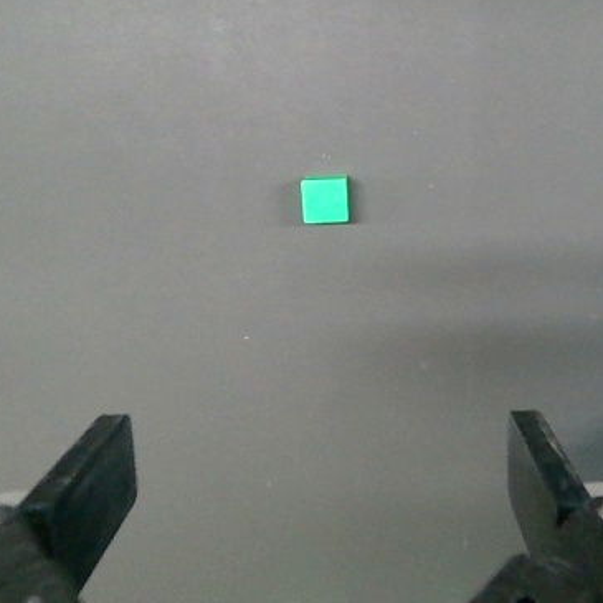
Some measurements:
> depth of the green cube
Measure in cm. Return JSON.
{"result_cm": 51.6}
> How wide should I open the fingers to get around the green cube? Measure in cm. Return JSON.
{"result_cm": 3.7}
